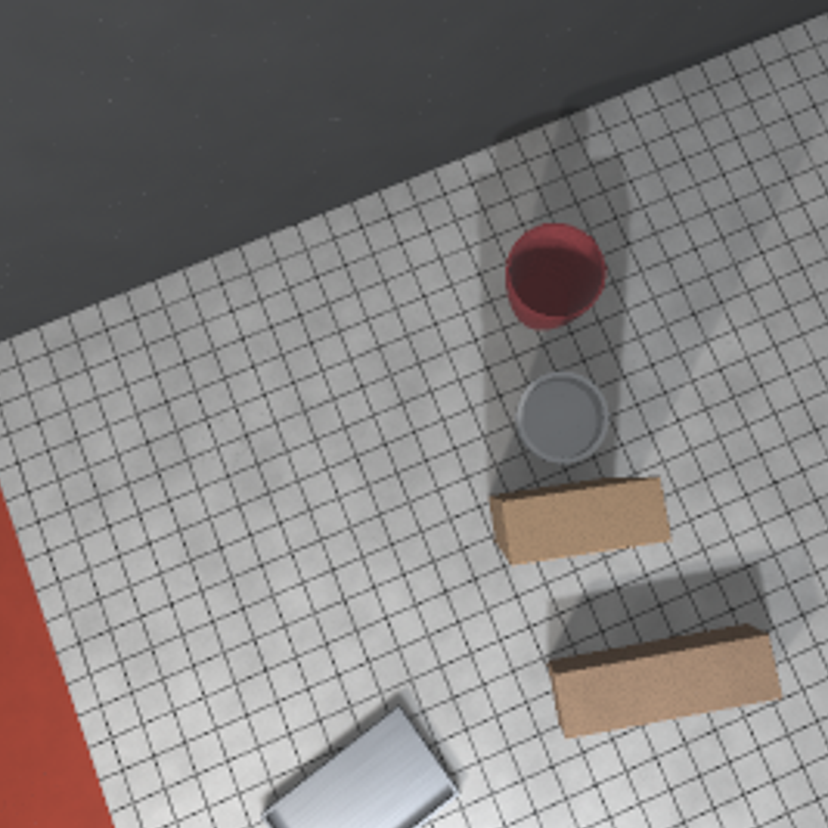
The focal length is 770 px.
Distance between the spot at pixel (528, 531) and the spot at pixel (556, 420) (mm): 215 millimetres
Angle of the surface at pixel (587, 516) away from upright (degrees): 90 deg
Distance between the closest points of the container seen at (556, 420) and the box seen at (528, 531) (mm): 18 millimetres
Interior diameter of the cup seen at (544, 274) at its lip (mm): 77 millimetres
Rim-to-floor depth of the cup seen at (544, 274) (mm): 106 millimetres
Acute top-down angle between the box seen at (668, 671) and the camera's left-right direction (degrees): 10 deg
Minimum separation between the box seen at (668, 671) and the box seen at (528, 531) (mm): 107 millimetres
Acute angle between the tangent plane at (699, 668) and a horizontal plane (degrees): 0 deg
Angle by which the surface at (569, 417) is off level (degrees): 0 deg
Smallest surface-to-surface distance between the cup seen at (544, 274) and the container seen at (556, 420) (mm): 39 millimetres
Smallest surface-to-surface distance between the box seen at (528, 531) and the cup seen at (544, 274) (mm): 133 millimetres
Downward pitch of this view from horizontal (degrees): 84 deg
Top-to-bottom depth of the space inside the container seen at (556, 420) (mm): 30 millimetres
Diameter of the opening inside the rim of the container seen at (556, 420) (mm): 74 millimetres
